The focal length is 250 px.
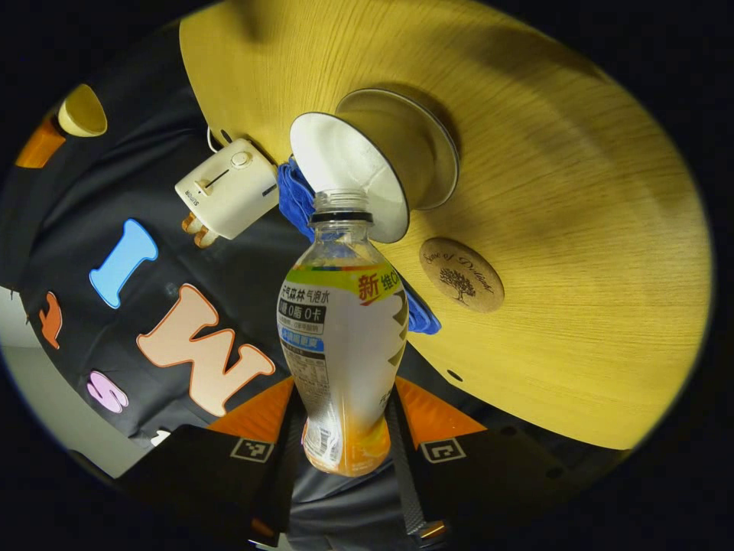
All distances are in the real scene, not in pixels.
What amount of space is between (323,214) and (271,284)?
57.3cm

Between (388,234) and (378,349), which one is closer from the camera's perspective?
(378,349)

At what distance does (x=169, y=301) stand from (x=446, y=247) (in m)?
0.717

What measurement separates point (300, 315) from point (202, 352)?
663mm

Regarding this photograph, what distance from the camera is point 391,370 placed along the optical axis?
0.096 meters

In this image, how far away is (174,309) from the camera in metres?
0.529

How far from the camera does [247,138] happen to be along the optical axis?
332 mm

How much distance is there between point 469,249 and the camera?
0.179 m

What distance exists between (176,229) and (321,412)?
2.291 feet

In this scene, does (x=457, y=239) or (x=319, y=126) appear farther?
(x=457, y=239)

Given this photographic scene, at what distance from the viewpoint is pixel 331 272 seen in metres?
0.090

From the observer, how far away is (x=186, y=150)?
0.470 m

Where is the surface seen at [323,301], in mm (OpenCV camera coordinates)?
(-15, 11, 84)

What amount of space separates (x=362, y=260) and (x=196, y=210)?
357mm

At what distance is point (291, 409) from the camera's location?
91 millimetres

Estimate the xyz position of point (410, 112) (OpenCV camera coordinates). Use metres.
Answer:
(0.024, -0.092, 0.095)

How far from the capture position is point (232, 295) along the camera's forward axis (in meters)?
0.585

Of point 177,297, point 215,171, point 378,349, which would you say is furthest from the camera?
point 177,297

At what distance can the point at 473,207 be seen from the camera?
0.144m

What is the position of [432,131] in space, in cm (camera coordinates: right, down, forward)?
(3.4, -8.1, 9.9)

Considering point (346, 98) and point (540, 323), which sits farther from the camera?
point (540, 323)

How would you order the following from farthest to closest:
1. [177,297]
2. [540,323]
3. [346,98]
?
[177,297] > [540,323] > [346,98]

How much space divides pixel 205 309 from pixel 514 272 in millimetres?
686
